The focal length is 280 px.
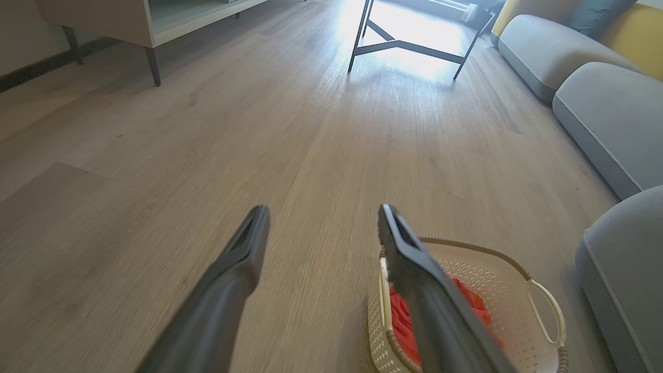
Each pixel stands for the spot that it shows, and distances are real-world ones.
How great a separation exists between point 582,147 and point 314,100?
1243 millimetres

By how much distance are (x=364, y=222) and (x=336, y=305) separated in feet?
0.748

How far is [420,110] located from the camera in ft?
4.026

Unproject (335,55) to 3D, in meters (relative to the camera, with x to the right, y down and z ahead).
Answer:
(0.024, -0.728, 1.503)

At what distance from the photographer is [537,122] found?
4.613 ft

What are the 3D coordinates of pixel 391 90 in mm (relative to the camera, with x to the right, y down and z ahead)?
(291, -471, 1328)

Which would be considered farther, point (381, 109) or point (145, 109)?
point (381, 109)

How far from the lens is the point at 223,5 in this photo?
46.79 inches

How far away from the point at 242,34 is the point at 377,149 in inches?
42.87

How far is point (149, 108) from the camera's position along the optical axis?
2.885 feet

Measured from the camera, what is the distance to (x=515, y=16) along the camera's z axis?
2.224m

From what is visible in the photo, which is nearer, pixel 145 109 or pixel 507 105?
pixel 145 109

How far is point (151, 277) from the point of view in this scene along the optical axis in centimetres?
52.0

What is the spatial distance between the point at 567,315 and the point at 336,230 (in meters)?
0.580

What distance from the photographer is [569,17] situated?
6.874 ft

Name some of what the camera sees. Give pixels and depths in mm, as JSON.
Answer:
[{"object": "basket", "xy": [536, 343], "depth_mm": 448}]

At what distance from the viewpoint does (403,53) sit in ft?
5.832

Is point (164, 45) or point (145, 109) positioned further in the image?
point (164, 45)
